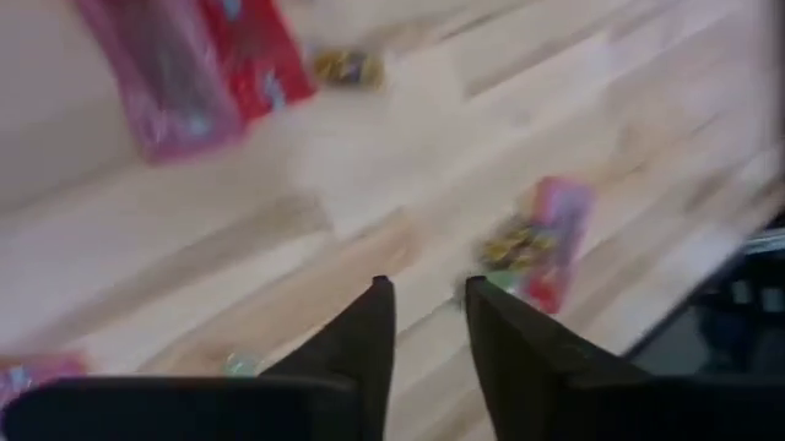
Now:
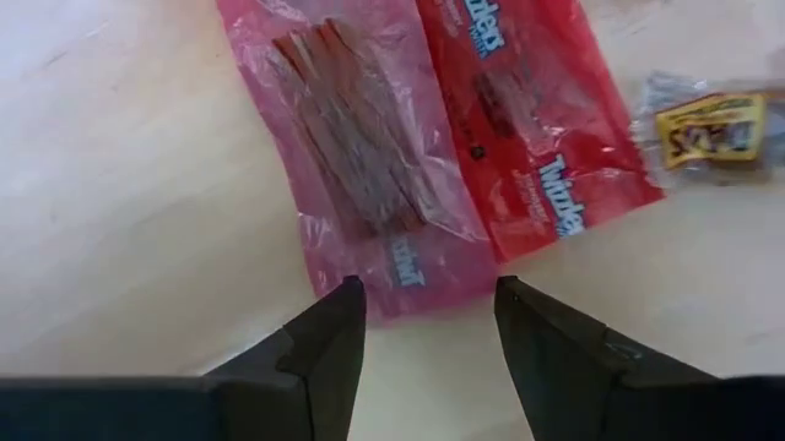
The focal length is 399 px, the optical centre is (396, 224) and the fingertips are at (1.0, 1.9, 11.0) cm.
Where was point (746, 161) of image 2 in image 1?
[352, 80]
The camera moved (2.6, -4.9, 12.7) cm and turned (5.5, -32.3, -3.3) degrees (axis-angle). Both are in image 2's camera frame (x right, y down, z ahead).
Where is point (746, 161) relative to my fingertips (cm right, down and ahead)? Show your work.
Same point in image 1: (352, 80)
Lens distortion: small
With the camera's turn undone = (352, 80) rotated by (-5.5, 32.3, 3.3) degrees = (597, 114)
Disparity in x = 597 - 746 = -149 px
Pixels from centre = 597 - 396 = 201 px
Depth = (focal length * move right - pixels from centre * move ahead) / disparity = (399 * 2.6 - 201 * 12.7) / (-149) = (1037.4 - 2552.7) / (-149) = -1515.3 / (-149) = 10.2 cm
Right of the camera = (x - centre x) * depth / focal length = (746 - 396) * 10.2 / 399 = 8.9 cm
Down from the camera = (y - centre y) * depth / focal length = (161 - 224) * 10.2 / 399 = -1.6 cm
From the fingertips = (right, down, depth) - fingertips = (8.9, -1.6, 10.2) - (1.0, 1.9, 11.0) = (7.9, -3.5, -0.8) cm
Is that point where the fingertips would close? no
